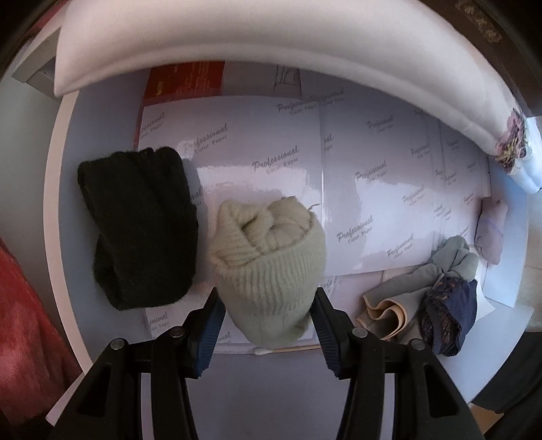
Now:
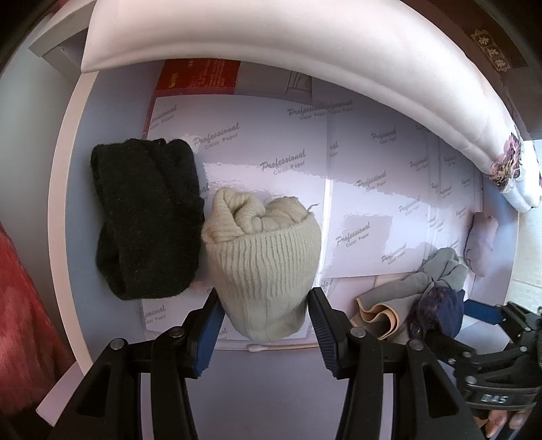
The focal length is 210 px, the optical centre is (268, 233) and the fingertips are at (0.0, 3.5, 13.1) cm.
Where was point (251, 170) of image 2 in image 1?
[243, 171]
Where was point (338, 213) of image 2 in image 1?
[338, 208]
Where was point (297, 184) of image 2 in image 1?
[292, 182]
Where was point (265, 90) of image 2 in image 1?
[251, 88]
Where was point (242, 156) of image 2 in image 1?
[233, 158]
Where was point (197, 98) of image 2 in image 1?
[184, 103]
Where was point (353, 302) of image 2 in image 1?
[360, 300]
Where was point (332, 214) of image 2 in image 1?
[331, 209]
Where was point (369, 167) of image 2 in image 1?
[368, 158]
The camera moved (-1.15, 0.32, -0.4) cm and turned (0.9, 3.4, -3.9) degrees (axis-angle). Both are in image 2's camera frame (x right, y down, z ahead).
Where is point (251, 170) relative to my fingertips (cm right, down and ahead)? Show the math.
Same point in image 1: (243, 171)
Lens distortion: small
With the camera's turn undone = (243, 171) rotated by (-0.9, -3.4, 3.9) degrees = (235, 172)
Parallax in x = 235 - 251 = -16 px
Pixels from centre = 235 - 268 = -33 px
Depth = (focal length * move right - pixels from centre * move ahead) / parallax = (210 * (-1.15) - (-33) * (-0.4)) / (-16) = (-241.5 - 13.2) / (-16) = -254.7 / (-16) = 15.9 cm
Right of the camera = (x - centre x) * depth / focal length = (251 - 268) * 15.9 / 210 = -1.3 cm
Down from the camera = (y - centre y) * depth / focal length = (170 - 233) * 15.9 / 210 = -4.8 cm
Offset = (right, down, depth) - fingertips = (-1.3, -4.8, 15.9) - (0.0, 3.5, 13.1) = (-1.3, -8.3, 2.8) cm
Between the fingers? no
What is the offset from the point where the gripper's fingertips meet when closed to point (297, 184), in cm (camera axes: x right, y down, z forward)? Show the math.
Same point in image 1: (292, 182)
Lens distortion: small
With the camera's turn undone = (292, 182) rotated by (-0.9, -3.4, 3.9) degrees = (283, 187)
Parallax in x = 283 - 297 = -14 px
Pixels from centre = 283 - 268 = 15 px
Depth = (focal length * move right - pixels from centre * move ahead) / parallax = (210 * (-1.15) - 15 * (-0.4)) / (-14) = (-241.5 - (-6)) / (-14) = -235.5 / (-14) = 16.8 cm
Right of the camera = (x - centre x) * depth / focal length = (297 - 268) * 16.8 / 210 = 2.3 cm
Down from the camera = (y - centre y) * depth / focal length = (184 - 233) * 16.8 / 210 = -3.9 cm
Offset = (right, down, depth) - fingertips = (2.3, -3.9, 16.8) - (0.0, 3.5, 13.1) = (2.3, -7.4, 3.7) cm
Between the fingers? no
